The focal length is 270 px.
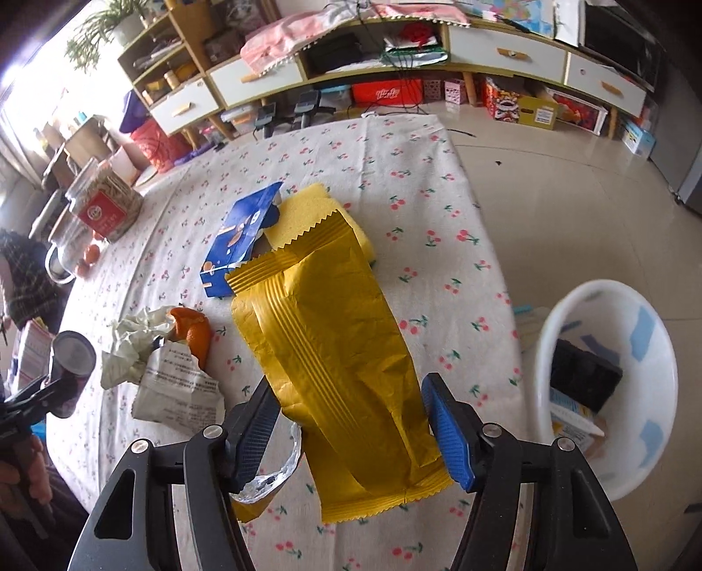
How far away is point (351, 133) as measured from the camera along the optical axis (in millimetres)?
278

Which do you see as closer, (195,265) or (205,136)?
(195,265)

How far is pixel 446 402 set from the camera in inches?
3.51

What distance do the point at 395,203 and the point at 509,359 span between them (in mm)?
155

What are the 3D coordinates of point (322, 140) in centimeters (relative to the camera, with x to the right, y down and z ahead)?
(-3.7, -20.6, 28.4)

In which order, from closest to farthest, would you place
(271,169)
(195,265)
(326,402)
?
(326,402)
(195,265)
(271,169)

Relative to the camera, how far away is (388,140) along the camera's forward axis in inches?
10.21

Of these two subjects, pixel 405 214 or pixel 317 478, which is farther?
pixel 405 214

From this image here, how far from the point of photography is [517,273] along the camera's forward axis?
50.0cm

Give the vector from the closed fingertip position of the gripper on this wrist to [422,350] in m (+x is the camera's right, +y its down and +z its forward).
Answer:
(0.044, -0.010, 0.039)

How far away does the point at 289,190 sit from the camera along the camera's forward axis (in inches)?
10.10

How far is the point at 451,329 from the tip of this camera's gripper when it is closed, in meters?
0.08

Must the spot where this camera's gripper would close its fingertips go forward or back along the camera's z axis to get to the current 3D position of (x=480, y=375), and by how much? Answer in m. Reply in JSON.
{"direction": "forward", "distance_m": 0.027}

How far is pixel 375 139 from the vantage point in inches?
10.34

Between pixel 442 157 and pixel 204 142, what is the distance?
4.628 feet

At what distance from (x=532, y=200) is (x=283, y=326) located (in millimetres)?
754

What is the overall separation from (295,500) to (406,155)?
0.32 meters

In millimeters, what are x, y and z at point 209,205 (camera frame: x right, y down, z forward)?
(-179, -130, 287)

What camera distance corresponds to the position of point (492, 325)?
0.17m

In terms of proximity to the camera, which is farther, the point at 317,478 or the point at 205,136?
the point at 205,136

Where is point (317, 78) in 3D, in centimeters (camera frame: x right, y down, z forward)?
(-13.5, -87.8, 74.7)

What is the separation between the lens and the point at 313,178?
0.835 feet

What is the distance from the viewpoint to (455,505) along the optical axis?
125 millimetres

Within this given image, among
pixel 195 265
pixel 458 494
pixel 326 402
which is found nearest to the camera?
pixel 326 402

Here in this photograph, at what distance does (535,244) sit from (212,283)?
0.64 metres

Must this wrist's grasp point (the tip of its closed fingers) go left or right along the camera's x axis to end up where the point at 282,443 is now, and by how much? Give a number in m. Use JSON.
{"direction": "left", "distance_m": 0.048}
